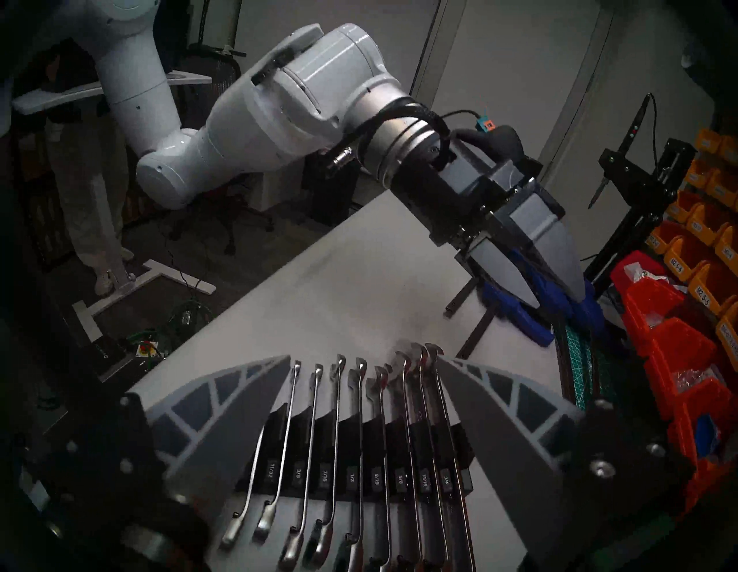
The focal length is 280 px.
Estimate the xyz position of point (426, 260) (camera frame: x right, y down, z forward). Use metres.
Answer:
(0.109, -0.040, 0.489)

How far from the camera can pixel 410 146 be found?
0.212 m

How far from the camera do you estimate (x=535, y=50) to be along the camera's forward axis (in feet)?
4.849

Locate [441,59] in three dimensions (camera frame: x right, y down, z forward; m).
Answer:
(0.532, -1.538, 1.724)

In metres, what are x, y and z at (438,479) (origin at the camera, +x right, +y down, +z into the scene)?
(0.055, 0.147, 0.194)

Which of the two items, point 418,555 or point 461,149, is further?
point 461,149

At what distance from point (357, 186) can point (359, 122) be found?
242.9cm

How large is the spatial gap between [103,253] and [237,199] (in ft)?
3.546

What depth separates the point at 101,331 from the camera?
3.517 feet

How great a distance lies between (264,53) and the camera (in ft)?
6.950

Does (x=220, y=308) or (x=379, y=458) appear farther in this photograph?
(x=220, y=308)

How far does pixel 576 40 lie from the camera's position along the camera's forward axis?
133.3 cm

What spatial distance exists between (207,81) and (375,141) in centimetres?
98.1

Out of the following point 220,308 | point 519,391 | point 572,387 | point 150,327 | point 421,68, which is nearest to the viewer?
point 519,391

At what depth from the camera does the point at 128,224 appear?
5.294 ft

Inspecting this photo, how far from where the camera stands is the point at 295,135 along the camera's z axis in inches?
11.74

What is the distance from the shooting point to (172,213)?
1.859 m

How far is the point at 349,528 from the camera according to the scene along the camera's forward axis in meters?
0.171

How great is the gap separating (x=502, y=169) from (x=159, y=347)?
52.60 inches

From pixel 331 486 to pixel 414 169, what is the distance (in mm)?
239

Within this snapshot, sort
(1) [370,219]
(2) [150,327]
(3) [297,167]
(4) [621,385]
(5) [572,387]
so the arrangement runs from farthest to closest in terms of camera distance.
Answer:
(3) [297,167] > (2) [150,327] > (1) [370,219] > (4) [621,385] > (5) [572,387]

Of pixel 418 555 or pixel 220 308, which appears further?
pixel 220 308

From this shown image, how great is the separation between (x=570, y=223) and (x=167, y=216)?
284.5 cm
